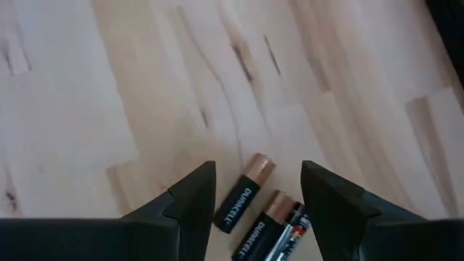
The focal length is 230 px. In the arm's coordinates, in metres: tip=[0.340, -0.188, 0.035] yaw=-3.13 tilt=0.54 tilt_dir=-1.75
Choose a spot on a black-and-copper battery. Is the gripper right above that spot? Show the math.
Black-and-copper battery: pixel (259, 167)
Going straight down, the gripper lands at: (248, 172)
Gap right in the image ≈ 0.007 m
Gap up in the image ≈ 0.003 m
Image right, in the arm's axes = (cos(yaw), sin(yaw)) = (cos(-3.13), sin(-3.13)) = (-1.000, -0.012)
Image up, in the arm's axes = (-sin(yaw), cos(yaw)) = (0.012, -1.000)
Move = gap right × image right + gap up × image up = 0.007 × (-1.000, -0.012) + 0.003 × (0.012, -1.000) = (-0.007, -0.003) m
Goal = tip + move = (0.340, -0.188) + (-0.007, -0.003) = (0.333, -0.191) m
Length of the move = √((-0.007)² + (-0.003)²) = 0.008 m
Lined up (within 0.02 m)? 0.008 < 0.02, so yes
